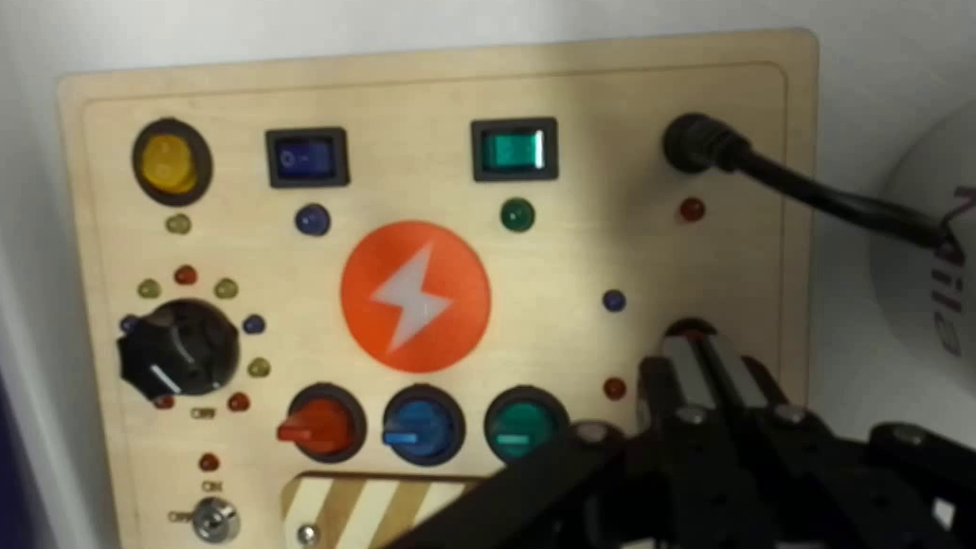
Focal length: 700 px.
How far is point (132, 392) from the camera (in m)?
0.197
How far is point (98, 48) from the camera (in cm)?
20.5
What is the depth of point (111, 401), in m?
0.199
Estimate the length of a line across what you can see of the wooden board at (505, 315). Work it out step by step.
Real size ≈ 19.3 cm
Edges: (92, 342), (806, 297)
Size in pixels = √((806 - 92)² + (342 - 297)²) = 715 px
